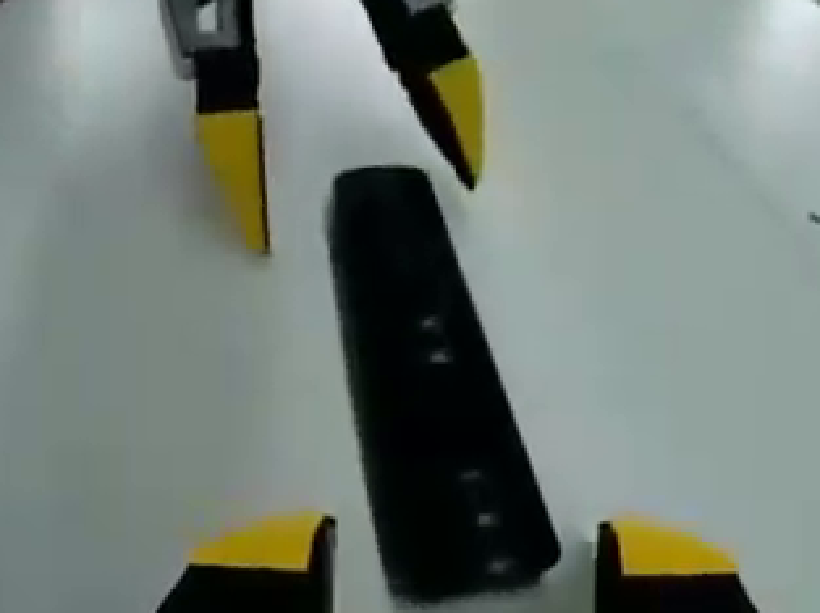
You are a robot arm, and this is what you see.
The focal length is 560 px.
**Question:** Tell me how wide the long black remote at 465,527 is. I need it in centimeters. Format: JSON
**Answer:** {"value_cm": 4.0}

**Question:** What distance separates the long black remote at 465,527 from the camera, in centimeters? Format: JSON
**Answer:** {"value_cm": 11.6}

